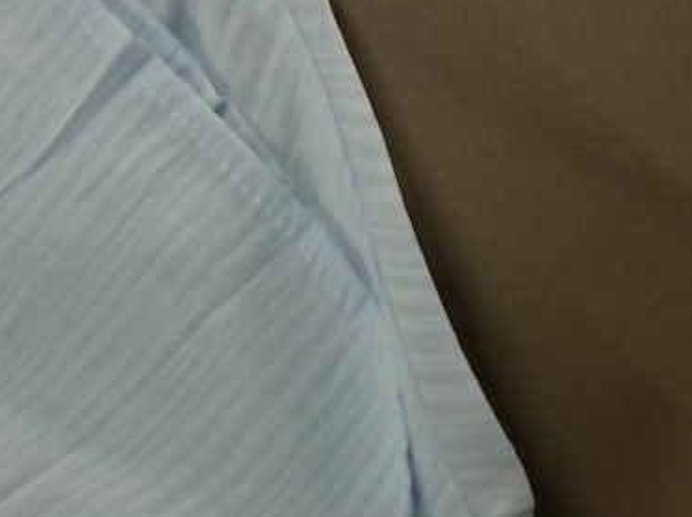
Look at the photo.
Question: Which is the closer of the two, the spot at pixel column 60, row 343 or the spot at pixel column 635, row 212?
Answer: The spot at pixel column 635, row 212 is closest.

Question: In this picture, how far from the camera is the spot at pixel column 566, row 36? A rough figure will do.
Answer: The spot at pixel column 566, row 36 sits about 187 millimeters away.

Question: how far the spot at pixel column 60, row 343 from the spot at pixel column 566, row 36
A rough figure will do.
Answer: Somewhere around 139 millimeters.

